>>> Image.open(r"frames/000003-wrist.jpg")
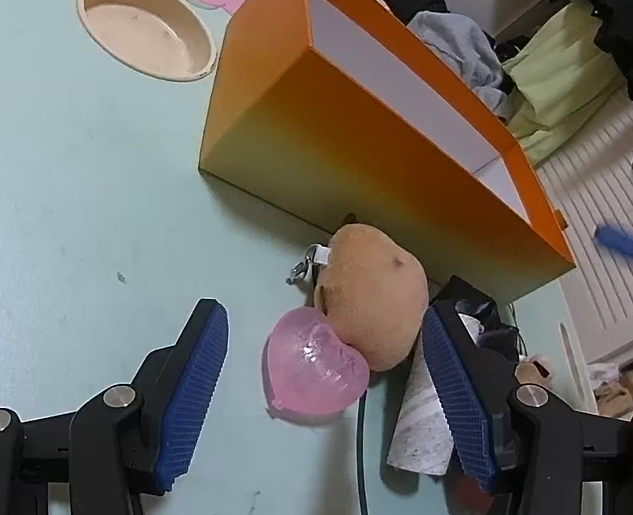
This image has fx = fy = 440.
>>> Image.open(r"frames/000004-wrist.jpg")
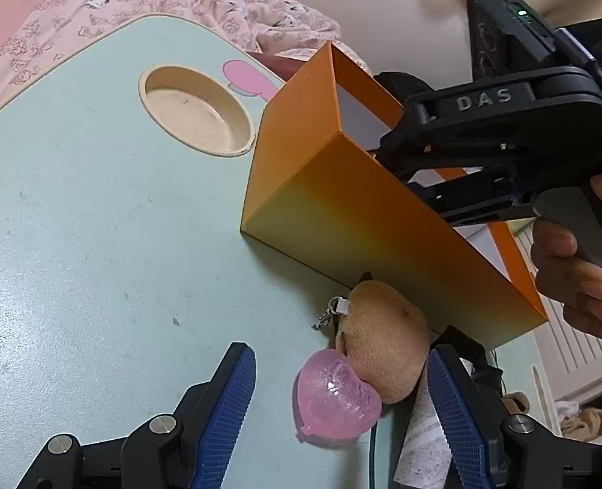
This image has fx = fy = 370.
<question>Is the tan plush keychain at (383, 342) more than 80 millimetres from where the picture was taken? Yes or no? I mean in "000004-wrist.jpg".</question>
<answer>yes</answer>
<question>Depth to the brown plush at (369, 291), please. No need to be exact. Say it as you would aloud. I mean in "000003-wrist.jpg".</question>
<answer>one hundred fifty-nine millimetres</answer>
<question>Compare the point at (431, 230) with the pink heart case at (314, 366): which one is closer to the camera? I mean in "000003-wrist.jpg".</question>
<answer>the pink heart case at (314, 366)</answer>
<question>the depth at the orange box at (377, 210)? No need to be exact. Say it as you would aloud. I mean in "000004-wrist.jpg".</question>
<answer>one hundred sixty millimetres</answer>
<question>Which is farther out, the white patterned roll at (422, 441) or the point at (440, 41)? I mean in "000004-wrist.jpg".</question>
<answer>the point at (440, 41)</answer>
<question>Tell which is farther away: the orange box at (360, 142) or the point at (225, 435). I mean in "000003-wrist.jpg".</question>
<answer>the orange box at (360, 142)</answer>
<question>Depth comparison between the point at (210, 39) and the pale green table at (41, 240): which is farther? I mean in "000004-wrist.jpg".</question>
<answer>the point at (210, 39)</answer>
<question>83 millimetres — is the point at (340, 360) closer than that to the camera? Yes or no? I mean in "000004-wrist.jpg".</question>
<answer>no</answer>
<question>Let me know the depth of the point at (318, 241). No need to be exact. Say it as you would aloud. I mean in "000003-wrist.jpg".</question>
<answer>two hundred millimetres</answer>
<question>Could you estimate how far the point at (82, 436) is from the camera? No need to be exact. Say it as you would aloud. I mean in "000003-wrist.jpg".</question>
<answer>sixty-five millimetres</answer>
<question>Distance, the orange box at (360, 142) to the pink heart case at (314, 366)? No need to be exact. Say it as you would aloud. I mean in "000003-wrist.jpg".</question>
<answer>eighty-two millimetres</answer>
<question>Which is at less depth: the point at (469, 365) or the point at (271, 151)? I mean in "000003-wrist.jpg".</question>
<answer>the point at (469, 365)</answer>
